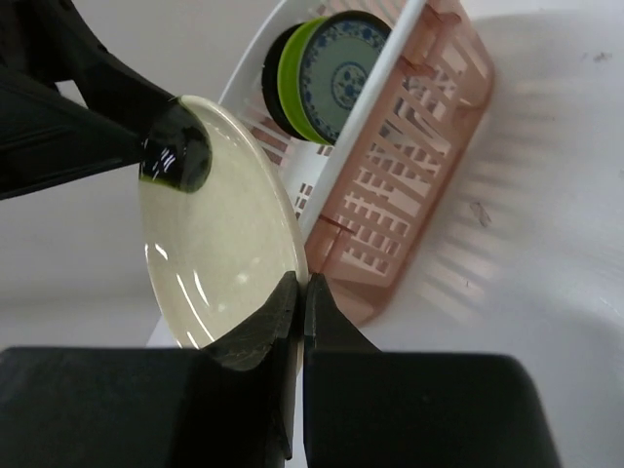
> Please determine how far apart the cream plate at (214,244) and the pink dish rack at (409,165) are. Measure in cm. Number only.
21.6
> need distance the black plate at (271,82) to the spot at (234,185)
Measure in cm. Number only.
34.5
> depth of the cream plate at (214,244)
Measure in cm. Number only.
19.0
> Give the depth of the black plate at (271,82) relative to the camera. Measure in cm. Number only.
47.1
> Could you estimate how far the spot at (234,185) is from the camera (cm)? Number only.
16.9
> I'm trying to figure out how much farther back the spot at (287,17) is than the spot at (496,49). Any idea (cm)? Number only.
7.8
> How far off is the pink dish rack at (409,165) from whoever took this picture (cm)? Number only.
34.7
